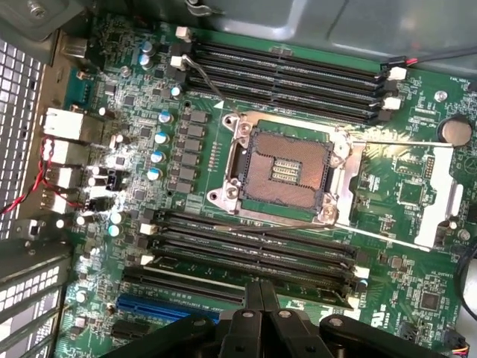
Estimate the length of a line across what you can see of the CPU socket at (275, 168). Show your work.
Real size ≈ 8.6 cm
Edge pixels: (228, 159), (349, 183)
Size in pixels = √((349 - 228)² + (183 - 159)²) = 123 px
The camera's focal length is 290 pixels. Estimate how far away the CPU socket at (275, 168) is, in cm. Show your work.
Distance = focal length · real size / size in pixels = 290 · 8.6 / 123 = 20.3 cm
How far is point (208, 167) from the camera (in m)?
0.21
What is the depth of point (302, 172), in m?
0.21
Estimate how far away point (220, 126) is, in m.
0.21
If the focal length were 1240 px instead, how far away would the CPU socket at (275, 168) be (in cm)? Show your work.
Distance = focal length · real size / size in pixels = 1240 · 8.6 / 123 = 86.7 cm
